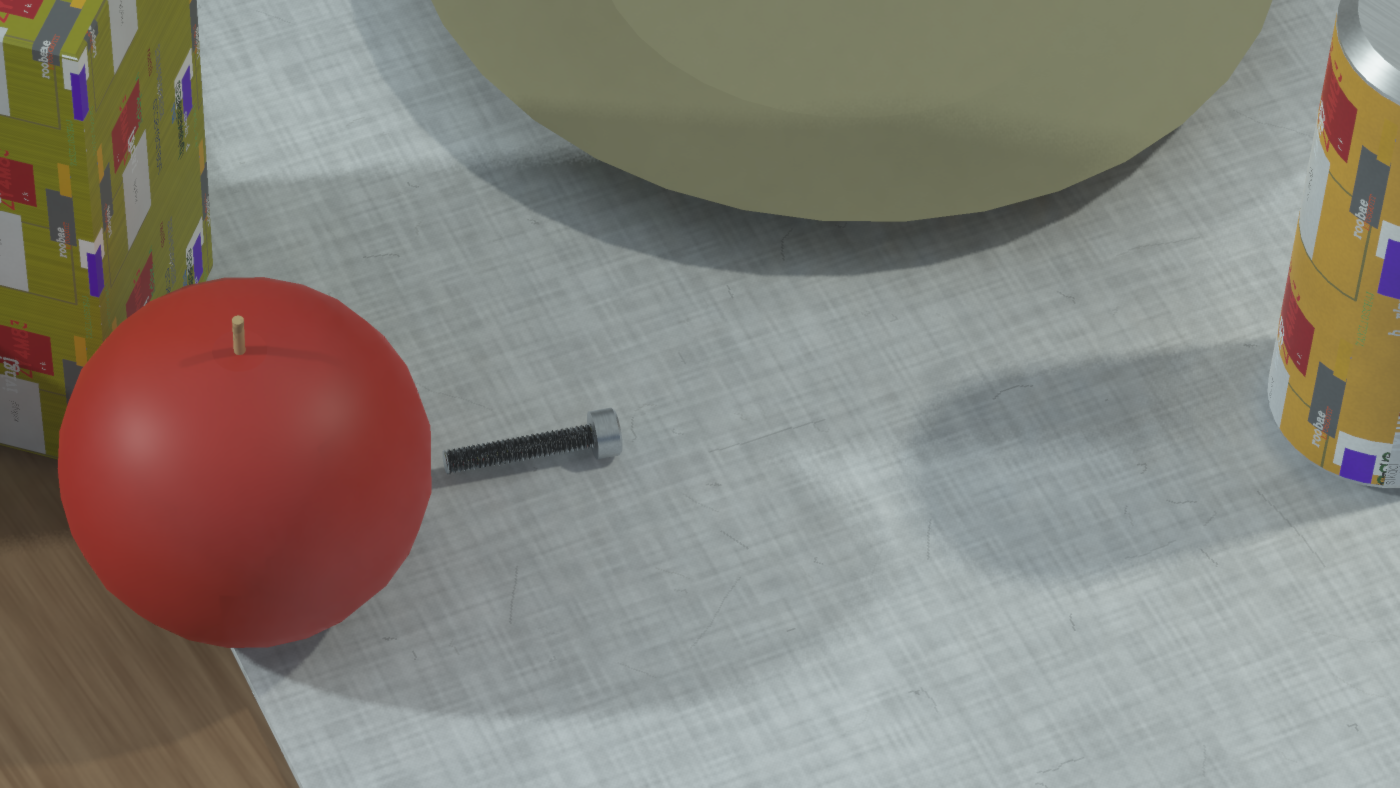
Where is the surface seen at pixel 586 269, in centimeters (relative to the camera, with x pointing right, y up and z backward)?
(-2.7, 3.0, -121.1)

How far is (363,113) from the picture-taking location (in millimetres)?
1242

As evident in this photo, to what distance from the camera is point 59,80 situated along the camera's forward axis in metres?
1.065

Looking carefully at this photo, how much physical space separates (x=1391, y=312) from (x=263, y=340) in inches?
9.91

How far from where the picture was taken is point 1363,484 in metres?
1.171

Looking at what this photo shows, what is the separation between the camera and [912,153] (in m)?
1.224

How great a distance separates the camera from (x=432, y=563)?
3.780ft

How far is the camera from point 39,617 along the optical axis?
1.142 m

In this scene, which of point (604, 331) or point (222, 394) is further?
point (604, 331)

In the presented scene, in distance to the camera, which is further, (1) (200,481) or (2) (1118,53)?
(2) (1118,53)

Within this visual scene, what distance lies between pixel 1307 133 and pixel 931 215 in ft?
0.357

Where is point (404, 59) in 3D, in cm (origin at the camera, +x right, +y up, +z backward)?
(-7.4, 8.3, -125.4)

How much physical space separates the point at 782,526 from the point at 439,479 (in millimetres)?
81

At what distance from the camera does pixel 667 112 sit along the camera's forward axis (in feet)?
4.038

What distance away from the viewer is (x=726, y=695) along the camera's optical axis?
1.131 m

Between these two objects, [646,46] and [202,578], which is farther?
[646,46]

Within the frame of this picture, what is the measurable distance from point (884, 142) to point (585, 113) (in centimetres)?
7.4

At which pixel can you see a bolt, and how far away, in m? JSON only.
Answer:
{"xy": [543, 444], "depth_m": 1.166}
